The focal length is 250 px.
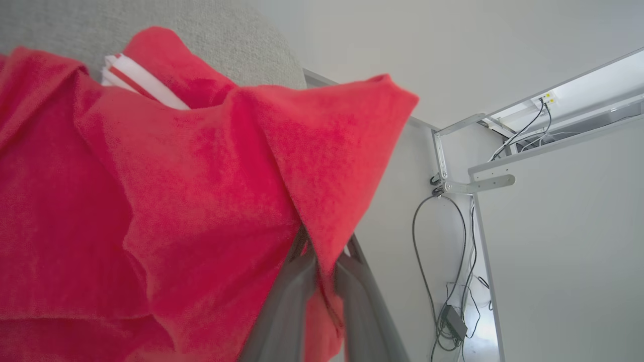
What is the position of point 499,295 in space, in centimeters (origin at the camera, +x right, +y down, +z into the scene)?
(40.3, 25.8, 54.3)

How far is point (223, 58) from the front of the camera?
0.237 meters

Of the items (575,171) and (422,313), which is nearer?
(575,171)

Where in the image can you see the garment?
[176,200]

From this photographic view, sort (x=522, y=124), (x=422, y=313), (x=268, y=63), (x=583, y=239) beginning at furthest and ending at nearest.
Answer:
(x=522, y=124), (x=422, y=313), (x=583, y=239), (x=268, y=63)

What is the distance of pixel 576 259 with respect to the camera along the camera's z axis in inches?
17.91

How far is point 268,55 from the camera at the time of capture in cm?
29.8

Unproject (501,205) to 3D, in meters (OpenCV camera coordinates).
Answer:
(0.410, 0.057, 0.552)

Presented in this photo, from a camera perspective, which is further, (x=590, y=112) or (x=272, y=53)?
(x=590, y=112)

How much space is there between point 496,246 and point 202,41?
2.161 feet

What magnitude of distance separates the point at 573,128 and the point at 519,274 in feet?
2.129

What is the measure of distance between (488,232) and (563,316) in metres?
0.215

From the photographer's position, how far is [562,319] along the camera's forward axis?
0.487 m

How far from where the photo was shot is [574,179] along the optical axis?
0.469 metres

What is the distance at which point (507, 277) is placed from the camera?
0.523 meters

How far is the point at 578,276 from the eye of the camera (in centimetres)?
46.1

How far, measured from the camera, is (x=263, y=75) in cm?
28.0

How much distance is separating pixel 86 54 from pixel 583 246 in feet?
2.529
